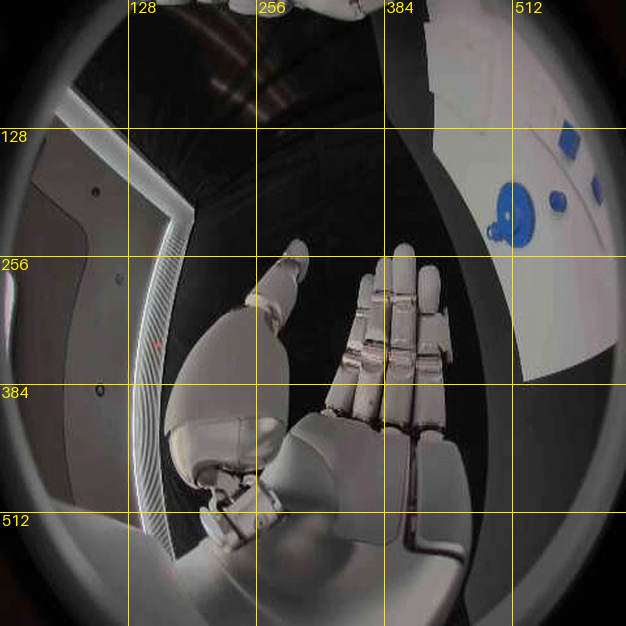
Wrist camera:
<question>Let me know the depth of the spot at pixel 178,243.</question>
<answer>Approximately 1274mm</answer>
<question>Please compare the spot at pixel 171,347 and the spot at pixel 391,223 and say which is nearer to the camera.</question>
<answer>The spot at pixel 391,223</answer>
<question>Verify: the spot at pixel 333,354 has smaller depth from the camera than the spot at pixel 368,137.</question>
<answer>Yes</answer>
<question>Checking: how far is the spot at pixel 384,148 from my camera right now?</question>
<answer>Approximately 781mm</answer>
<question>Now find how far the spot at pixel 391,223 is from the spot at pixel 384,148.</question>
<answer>Approximately 441mm</answer>
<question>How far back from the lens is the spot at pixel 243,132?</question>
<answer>Approximately 952mm</answer>
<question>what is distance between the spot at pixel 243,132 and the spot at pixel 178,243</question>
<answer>Approximately 949mm</answer>
